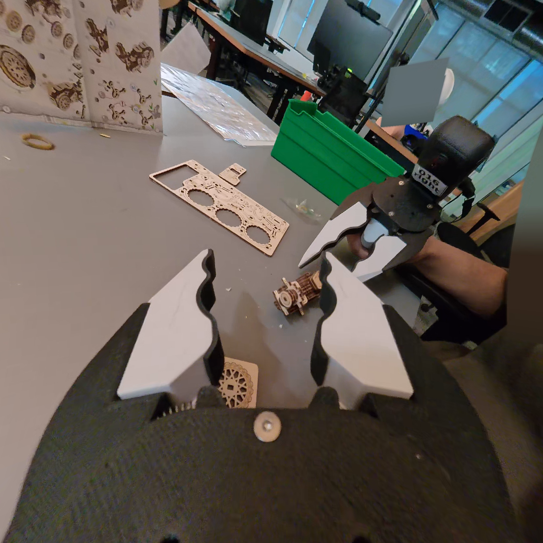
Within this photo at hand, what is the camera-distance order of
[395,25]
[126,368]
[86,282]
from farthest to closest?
1. [395,25]
2. [86,282]
3. [126,368]

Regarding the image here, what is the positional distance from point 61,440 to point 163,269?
0.512 ft

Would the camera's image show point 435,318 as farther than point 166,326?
Yes

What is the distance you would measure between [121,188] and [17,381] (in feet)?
0.596

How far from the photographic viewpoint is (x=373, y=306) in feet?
0.293

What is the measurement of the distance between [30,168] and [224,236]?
17.3cm

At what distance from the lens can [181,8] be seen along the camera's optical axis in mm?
3228

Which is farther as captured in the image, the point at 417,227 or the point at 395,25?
the point at 395,25

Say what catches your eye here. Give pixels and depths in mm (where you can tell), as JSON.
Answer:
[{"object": "green bin", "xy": [323, 155], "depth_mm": 440}, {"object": "small plastic bag", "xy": [302, 207]}, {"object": "model", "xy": [295, 293], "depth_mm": 210}, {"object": "wooden ring", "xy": [38, 142]}]

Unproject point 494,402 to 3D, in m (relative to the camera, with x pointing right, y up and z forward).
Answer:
(0.208, -0.122, 0.213)

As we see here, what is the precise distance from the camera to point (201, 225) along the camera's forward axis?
0.251 m

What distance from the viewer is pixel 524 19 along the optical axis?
3.697 meters

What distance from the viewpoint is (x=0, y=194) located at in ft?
0.557

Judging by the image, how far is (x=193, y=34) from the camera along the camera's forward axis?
1953 millimetres

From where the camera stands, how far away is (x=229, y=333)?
18.7cm

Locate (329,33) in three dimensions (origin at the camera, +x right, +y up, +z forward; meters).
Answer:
(1.199, 4.910, 4.700)

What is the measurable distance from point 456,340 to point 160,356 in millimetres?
475

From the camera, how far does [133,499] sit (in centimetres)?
4.0
